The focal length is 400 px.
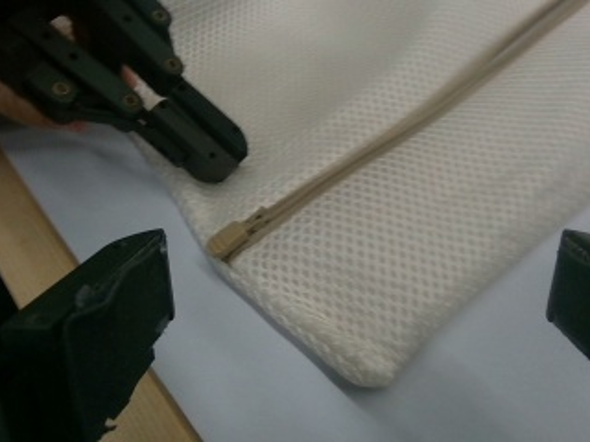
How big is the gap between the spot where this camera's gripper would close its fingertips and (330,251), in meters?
0.04

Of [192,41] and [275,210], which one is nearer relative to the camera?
[275,210]

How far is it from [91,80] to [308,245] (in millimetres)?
102

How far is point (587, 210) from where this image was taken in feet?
0.51

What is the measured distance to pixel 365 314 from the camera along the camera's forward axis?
139mm

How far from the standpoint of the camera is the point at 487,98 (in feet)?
0.60

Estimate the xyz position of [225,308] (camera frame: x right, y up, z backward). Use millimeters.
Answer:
(-26, -34, -156)

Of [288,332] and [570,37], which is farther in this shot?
[570,37]

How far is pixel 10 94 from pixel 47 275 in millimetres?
83

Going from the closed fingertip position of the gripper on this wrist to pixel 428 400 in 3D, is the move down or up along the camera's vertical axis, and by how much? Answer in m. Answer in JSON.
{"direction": "down", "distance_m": 0.052}

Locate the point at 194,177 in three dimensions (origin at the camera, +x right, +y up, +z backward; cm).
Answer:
(-4.5, 2.0, -18.4)

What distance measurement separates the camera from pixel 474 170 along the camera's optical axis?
6.43 inches

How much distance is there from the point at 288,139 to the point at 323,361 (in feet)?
0.33

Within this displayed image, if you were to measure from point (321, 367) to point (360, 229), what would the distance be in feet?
0.17

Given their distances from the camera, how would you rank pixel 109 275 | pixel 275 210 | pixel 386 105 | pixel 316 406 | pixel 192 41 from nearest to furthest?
pixel 109 275 < pixel 316 406 < pixel 275 210 < pixel 386 105 < pixel 192 41

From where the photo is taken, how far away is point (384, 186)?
0.534ft

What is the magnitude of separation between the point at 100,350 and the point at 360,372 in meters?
0.09

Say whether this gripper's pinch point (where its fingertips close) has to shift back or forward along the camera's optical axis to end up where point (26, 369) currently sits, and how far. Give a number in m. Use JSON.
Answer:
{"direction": "back", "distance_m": 0.052}

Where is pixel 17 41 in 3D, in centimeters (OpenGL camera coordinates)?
(-9.6, 6.2, -14.5)

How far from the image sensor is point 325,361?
0.457ft

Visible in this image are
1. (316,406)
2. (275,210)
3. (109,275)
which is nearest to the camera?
(109,275)

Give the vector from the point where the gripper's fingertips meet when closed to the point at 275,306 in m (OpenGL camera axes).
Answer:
(-0.024, -0.024, -0.033)

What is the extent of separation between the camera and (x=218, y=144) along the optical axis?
172mm

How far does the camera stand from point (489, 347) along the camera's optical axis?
134mm

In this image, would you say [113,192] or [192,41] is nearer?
[113,192]

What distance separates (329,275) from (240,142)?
7.0 centimetres

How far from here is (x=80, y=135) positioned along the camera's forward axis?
0.22 m
